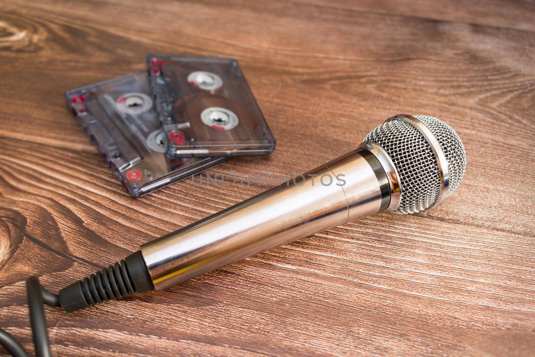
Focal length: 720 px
- the audio cassette tape at x=131, y=134 depth estimate: 0.469 m
- camera-to-spot at x=467, y=255 distance: 0.410 m
- camera depth of the microphone head at x=422, y=158: 0.385 m
- the chrome ring on microphone at x=435, y=150 distance to camera: 0.383 m
- the spot at x=141, y=132 or the black rubber strain relief at x=107, y=284 in front: the black rubber strain relief at x=107, y=284
- camera depth of the spot at x=31, y=248: 0.395 m
- estimated depth of the microphone at x=296, y=211: 0.381 m
